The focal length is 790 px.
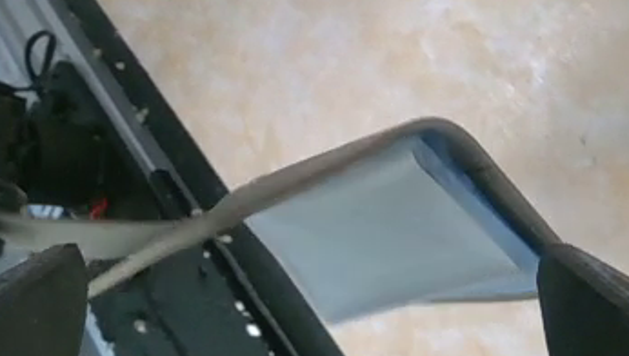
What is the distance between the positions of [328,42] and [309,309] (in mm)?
159

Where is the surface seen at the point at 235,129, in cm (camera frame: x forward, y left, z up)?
(51.8, 5.2, 3.2)

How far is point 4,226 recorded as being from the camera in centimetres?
18.5

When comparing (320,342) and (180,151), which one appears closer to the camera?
(320,342)

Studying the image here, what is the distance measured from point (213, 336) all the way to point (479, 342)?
0.189 meters

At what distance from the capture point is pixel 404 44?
1.433 feet

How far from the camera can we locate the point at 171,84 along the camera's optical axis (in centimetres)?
56.2

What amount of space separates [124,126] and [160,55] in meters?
0.059

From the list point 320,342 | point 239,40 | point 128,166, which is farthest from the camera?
point 128,166

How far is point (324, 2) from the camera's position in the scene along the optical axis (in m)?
0.478

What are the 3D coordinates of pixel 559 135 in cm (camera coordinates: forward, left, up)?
(37.5, -11.8, 2.1)

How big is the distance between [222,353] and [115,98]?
21.5 centimetres

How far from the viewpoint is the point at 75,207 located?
0.579m

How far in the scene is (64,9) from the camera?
0.657 meters

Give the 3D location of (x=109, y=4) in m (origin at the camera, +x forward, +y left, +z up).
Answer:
(0.620, 0.161, 0.137)

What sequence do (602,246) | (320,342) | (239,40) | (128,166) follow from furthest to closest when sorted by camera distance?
(128,166) > (239,40) > (320,342) > (602,246)

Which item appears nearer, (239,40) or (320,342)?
(320,342)

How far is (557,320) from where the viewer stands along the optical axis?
0.458ft

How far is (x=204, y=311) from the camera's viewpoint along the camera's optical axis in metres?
0.517

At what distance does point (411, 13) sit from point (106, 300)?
0.305 m

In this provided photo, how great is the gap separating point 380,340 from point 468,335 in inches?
2.12

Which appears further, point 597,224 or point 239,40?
point 239,40

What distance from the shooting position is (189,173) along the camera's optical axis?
0.543 meters
